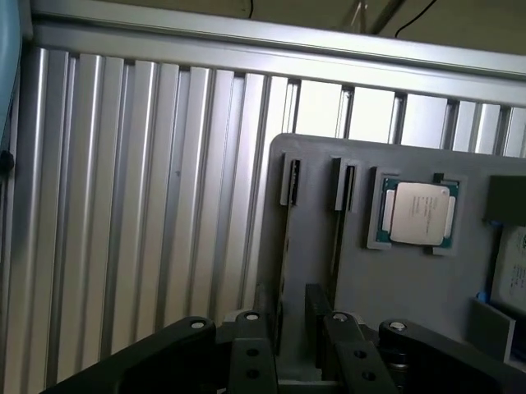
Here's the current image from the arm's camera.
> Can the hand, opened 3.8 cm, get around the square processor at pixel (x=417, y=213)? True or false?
False
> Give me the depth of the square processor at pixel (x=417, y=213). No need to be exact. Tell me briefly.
About 22 cm.
